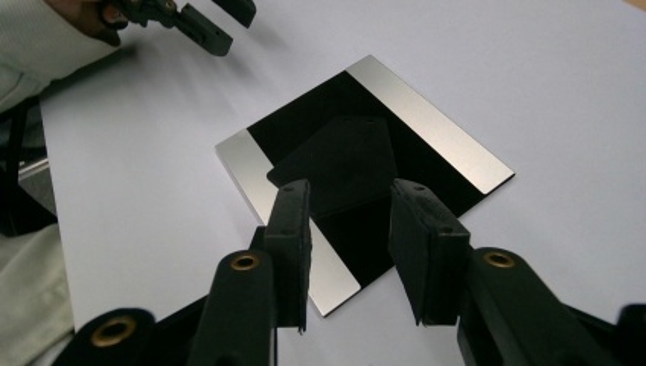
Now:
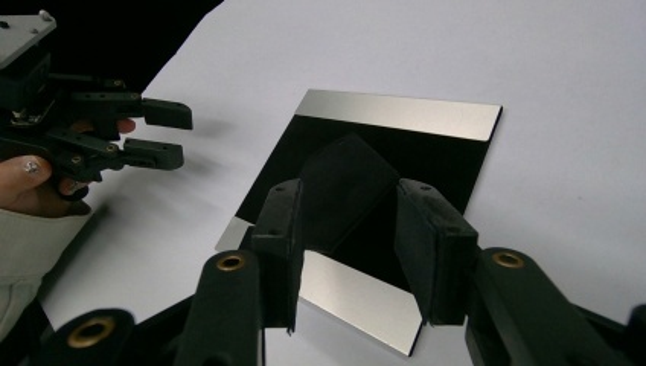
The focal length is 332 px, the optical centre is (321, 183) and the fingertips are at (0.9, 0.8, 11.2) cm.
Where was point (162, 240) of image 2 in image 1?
[172, 111]
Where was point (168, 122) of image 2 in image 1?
[229, 9]
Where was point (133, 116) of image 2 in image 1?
out of view
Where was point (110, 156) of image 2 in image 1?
[165, 12]
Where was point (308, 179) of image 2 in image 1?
[324, 141]
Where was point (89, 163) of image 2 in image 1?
[143, 8]
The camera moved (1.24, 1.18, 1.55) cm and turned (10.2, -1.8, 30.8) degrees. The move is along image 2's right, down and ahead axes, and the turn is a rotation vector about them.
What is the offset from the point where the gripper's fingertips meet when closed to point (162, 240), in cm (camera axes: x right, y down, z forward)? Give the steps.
Same point in image 1: (172, 111)
Lens distortion: small
Without the rotation = (172, 111) rotated by (-10.2, 1.8, -30.8) degrees = (184, 251)
Parallax in x = 184 - 162 = 22 px
Pixels from centre = 184 - 321 = -137 px
Depth = (focal length · move right - pixels from centre · move ahead) / parallax = (332 · 1.24 - (-137) · 1.55) / 22 = (411.68 - (-212.35)) / 22 = 624.03 / 22 = 28.4 cm
Right of the camera = (x - centre x) · depth / focal length = (162 - 321) · 28.4 / 332 = -13.6 cm
Down from the camera = (y - centre y) · depth / focal length = (240 - 183) · 28.4 / 332 = 4.9 cm
Offset = (right, down, depth) - fingertips = (-13.6, 4.9, 28.4) - (0.9, 0.8, 11.2) = (-14.5, 4.1, 17.2) cm
Between the fingers? no
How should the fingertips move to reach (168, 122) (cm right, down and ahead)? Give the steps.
Same point in image 1: (229, 9)
Lens distortion: small
Without the rotation = (229, 9) rotated by (-10.2, 1.8, -30.8) degrees = (189, 140)
Parallax in x = 189 - 168 = 21 px
Pixels from centre = 189 - 321 = -132 px
Depth = (focal length · move right - pixels from centre · move ahead) / parallax = (332 · 1.24 - (-132) · 1.55) / 21 = (411.68 - (-204.6)) / 21 = 616.28 / 21 = 29.3 cm
Right of the camera ≈ -13.7 cm
Down from the camera ≈ -5.5 cm
Offset = (right, down, depth) - fingertips = (-13.7, -5.5, 29.3) - (0.9, 0.8, 11.2) = (-14.6, -6.3, 18.1) cm
Between the fingers? no
